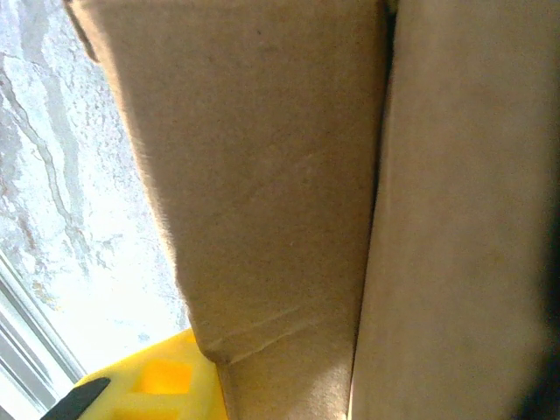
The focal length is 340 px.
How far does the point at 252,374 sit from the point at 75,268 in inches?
10.57

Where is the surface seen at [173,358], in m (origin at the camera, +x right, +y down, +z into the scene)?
(-0.023, 0.030, 0.070)

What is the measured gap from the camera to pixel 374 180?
6.1 cm

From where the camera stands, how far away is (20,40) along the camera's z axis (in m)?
0.197

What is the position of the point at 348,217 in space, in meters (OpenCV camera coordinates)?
(0.012, 0.001, 0.063)

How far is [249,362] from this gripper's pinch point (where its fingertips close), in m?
0.025

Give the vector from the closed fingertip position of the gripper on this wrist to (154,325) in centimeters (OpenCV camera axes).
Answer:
(-11.6, 6.7, 21.0)

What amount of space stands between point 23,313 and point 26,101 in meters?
0.198

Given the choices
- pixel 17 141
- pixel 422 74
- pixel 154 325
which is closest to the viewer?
pixel 422 74

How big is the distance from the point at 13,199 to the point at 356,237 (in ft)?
0.920

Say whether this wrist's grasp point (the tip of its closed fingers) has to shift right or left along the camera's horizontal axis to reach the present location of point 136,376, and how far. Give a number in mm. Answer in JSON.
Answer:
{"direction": "left", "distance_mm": 29}

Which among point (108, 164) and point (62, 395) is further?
point (62, 395)

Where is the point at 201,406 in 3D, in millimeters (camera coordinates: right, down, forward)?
(-14, 32, 56)

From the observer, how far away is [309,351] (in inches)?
2.94

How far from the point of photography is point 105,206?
24.7cm

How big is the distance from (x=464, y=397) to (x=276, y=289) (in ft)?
0.113

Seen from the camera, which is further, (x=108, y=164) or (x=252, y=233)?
(x=108, y=164)

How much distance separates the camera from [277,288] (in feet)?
0.217

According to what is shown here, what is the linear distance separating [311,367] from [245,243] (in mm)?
36

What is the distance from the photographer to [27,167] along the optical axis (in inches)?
9.27

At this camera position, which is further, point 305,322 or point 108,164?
point 108,164

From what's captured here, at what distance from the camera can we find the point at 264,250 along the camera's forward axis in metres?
0.062

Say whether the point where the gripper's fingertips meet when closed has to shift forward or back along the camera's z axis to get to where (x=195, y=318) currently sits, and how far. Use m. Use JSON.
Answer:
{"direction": "back", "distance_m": 0.027}

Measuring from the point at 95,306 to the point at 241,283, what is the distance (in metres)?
0.287

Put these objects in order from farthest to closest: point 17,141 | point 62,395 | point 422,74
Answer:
point 62,395
point 17,141
point 422,74

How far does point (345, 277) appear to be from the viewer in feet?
0.226

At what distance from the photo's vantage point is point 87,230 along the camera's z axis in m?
0.258
